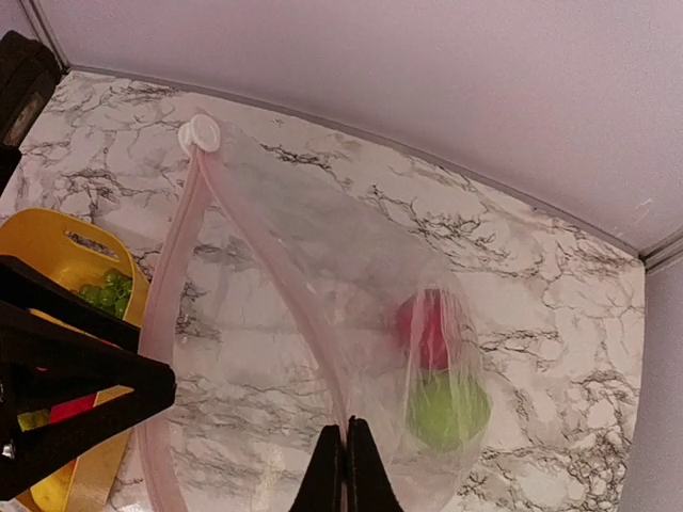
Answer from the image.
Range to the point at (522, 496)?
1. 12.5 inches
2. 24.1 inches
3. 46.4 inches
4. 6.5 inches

1

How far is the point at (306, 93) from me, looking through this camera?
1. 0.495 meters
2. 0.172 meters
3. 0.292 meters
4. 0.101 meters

1

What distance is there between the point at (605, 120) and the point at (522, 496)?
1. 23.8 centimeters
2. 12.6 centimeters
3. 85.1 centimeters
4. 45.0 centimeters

4

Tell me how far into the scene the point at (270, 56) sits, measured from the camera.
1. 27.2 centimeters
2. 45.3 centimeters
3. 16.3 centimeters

2

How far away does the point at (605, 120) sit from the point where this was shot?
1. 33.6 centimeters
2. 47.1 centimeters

1

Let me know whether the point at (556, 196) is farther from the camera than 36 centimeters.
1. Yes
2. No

1

